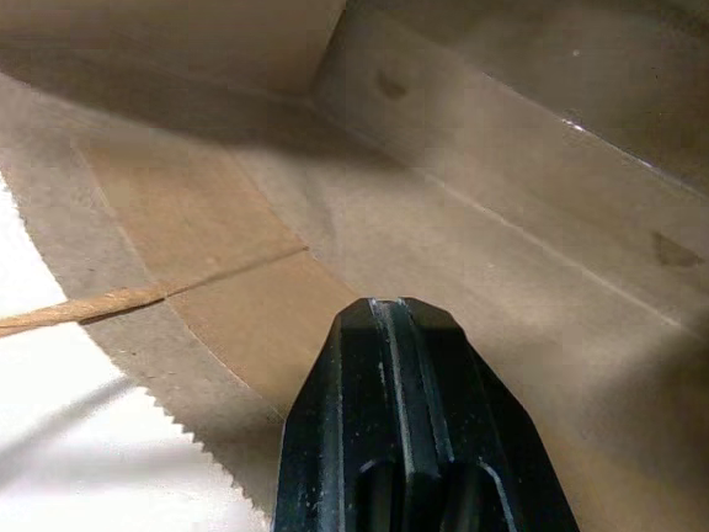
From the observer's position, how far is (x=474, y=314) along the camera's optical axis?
0.608 ft

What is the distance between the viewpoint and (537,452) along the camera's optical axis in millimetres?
64

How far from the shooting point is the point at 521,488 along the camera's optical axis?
5.9cm

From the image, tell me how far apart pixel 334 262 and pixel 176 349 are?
3.16 inches

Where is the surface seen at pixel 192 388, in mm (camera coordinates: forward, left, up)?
(87, 30, -22)

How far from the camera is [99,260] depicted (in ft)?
0.319

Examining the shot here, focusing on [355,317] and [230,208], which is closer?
[355,317]

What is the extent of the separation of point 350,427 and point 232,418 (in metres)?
0.032

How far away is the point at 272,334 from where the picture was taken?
4.18 inches

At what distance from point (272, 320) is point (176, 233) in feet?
0.109

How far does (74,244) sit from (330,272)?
80 mm

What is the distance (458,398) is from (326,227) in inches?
4.82

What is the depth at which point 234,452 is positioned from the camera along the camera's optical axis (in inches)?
3.22

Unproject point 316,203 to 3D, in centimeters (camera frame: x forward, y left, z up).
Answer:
(18.9, 1.5, 2.4)

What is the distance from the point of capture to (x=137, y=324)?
92mm

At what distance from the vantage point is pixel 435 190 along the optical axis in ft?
0.812

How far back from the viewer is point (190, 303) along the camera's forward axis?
10.1 cm

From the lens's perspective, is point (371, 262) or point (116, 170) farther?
point (371, 262)

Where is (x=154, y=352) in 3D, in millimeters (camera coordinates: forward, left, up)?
(90, 38, -16)

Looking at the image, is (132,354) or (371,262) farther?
(371,262)

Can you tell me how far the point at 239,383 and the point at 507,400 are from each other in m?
0.048

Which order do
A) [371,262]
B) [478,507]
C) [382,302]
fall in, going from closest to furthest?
[478,507]
[382,302]
[371,262]

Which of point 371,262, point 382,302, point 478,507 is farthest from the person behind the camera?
point 371,262
